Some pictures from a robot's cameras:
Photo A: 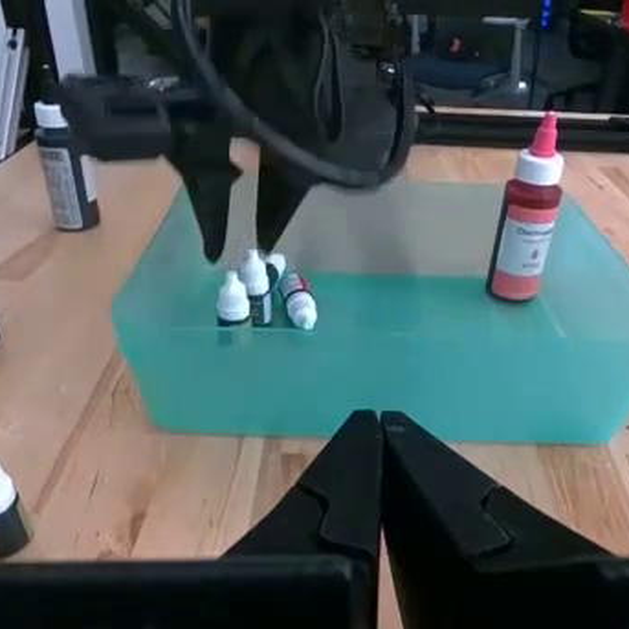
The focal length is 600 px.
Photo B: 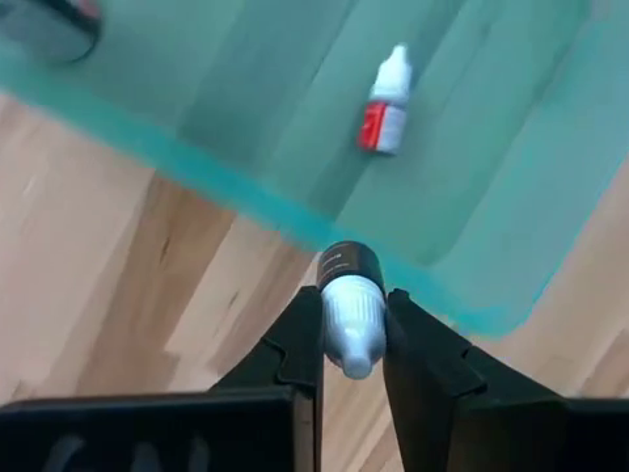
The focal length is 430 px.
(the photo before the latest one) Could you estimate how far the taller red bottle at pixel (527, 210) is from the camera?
36.4cm
